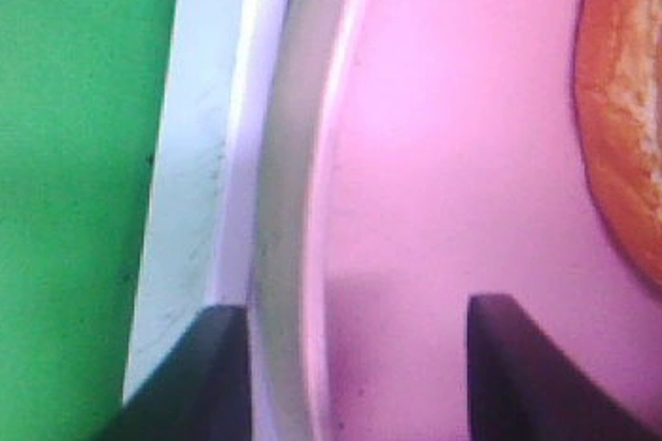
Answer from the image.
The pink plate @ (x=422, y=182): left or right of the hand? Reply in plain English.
For the pink plate, it's right.
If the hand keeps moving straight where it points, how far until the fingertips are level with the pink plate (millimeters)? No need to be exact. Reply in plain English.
Around 58 millimeters forward.
